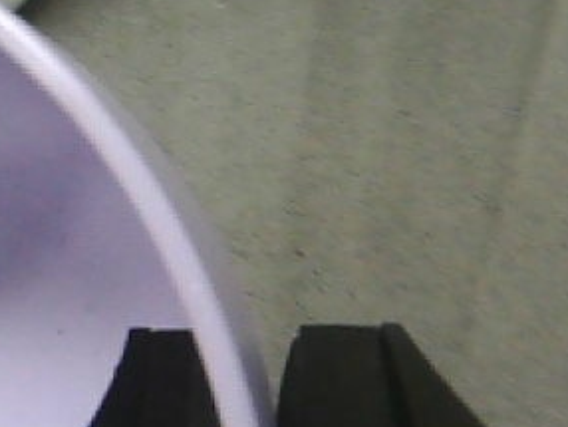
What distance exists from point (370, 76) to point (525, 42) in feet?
0.49

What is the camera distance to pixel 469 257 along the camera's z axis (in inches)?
21.70

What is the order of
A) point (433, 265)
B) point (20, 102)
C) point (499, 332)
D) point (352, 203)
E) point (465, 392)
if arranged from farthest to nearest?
point (352, 203) → point (433, 265) → point (499, 332) → point (465, 392) → point (20, 102)

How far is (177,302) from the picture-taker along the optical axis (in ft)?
0.43

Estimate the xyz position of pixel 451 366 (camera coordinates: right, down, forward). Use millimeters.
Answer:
(80, 73, 480)

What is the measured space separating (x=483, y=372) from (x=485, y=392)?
0.01 m

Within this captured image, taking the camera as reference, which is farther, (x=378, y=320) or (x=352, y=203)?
(x=352, y=203)

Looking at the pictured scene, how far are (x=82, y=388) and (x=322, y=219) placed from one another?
0.42 meters

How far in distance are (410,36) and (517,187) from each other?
0.21m

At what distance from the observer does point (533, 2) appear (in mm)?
845

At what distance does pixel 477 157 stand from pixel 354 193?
0.10 meters

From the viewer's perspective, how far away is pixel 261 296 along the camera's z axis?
50.6cm

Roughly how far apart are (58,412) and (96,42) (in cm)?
59.7

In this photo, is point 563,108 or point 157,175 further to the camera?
point 563,108

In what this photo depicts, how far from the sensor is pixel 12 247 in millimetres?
150

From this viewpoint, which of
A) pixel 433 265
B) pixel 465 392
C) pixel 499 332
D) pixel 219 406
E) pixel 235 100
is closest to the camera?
pixel 219 406

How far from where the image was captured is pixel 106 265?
140 millimetres

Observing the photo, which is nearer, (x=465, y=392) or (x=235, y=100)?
(x=465, y=392)

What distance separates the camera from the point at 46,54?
3.79 inches

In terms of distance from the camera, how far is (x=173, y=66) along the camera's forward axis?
2.293 feet

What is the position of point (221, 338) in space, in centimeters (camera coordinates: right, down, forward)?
(-0.6, 1.1, 9.1)

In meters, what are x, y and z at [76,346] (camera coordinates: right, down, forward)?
(-0.031, 0.020, 0.150)

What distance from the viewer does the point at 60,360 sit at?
0.15 m
